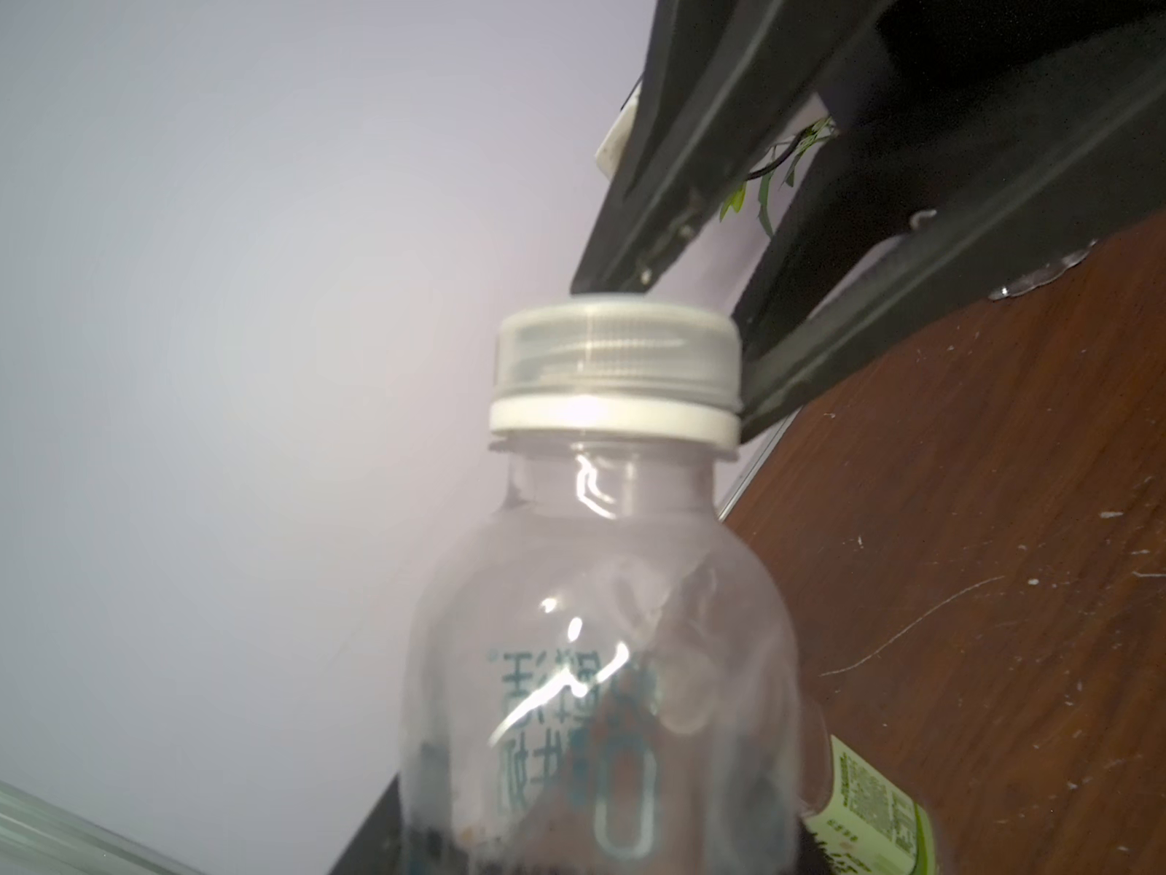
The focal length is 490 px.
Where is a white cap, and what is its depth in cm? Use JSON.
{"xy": [605, 362], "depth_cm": 6.5}
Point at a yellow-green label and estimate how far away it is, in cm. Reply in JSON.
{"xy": [872, 830], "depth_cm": 24.0}
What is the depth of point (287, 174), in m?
0.475
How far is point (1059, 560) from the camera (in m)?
0.316
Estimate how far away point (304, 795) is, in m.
0.562
